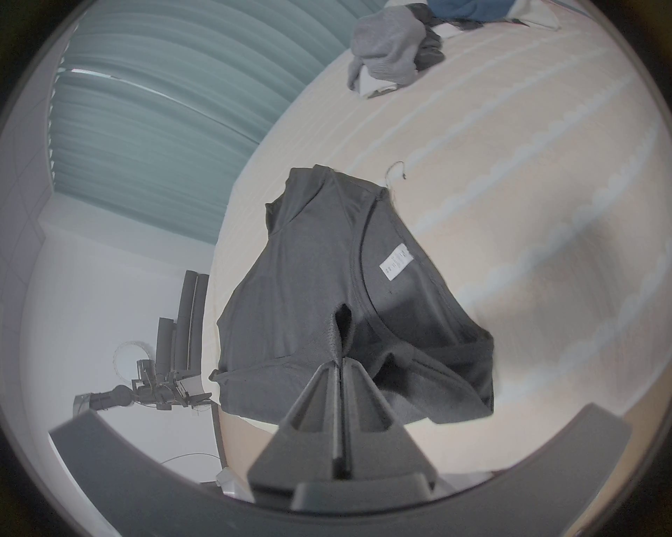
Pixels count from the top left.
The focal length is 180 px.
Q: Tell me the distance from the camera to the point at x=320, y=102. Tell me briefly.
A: Roughly 47.1 centimeters.
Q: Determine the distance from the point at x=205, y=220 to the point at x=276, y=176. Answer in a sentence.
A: I get 209.5 centimeters.
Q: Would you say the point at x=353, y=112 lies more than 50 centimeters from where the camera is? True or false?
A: False.
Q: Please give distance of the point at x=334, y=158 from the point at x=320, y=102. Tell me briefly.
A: approx 40.7 centimeters
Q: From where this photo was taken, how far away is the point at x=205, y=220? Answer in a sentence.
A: I'd say 195.5 centimeters.
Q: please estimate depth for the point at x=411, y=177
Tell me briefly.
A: Close to 17.8 centimeters.
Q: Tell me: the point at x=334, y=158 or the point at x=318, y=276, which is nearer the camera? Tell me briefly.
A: The point at x=318, y=276.
